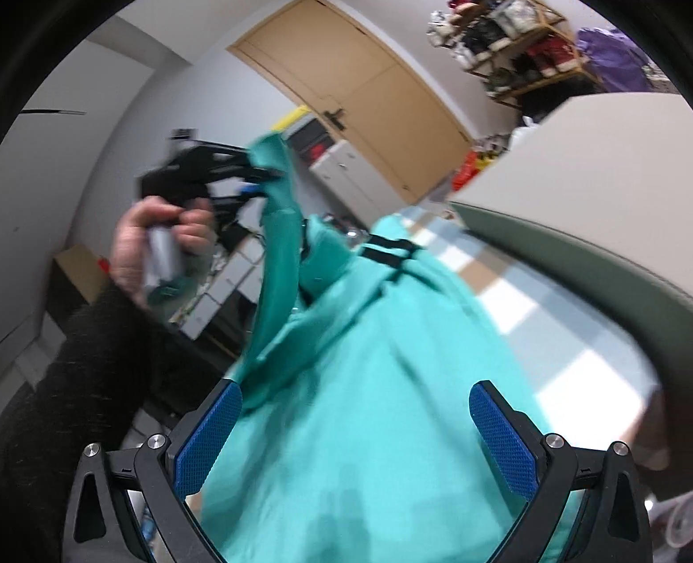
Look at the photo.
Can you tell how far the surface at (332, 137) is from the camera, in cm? 155.1 cm.
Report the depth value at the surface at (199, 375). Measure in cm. 189.8 cm.
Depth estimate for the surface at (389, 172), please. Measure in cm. 200.9 cm.
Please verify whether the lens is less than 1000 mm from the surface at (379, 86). No.
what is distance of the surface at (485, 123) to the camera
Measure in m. 1.670 m.
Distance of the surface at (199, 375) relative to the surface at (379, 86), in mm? 2717 mm.
